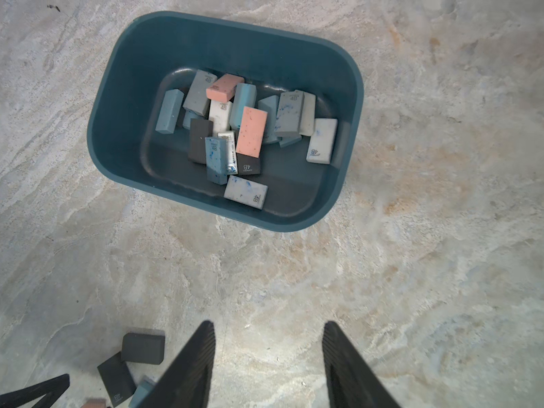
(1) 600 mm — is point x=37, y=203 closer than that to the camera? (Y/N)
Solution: Y
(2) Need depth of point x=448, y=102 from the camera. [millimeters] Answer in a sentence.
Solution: Seen from the camera, point x=448, y=102 lies at a depth of 250 mm.
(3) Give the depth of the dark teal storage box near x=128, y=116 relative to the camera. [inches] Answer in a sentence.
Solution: The depth of the dark teal storage box near x=128, y=116 is 9.9 in.
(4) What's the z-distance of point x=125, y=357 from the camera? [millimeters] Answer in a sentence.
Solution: The camera sees point x=125, y=357 at a depth of 247 mm.
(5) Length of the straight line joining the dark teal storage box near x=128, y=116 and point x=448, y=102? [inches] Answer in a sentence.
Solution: The dark teal storage box near x=128, y=116 and point x=448, y=102 are 13.8 in apart.
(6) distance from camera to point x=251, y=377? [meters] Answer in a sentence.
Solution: The camera is separated from point x=251, y=377 by 0.240 m.
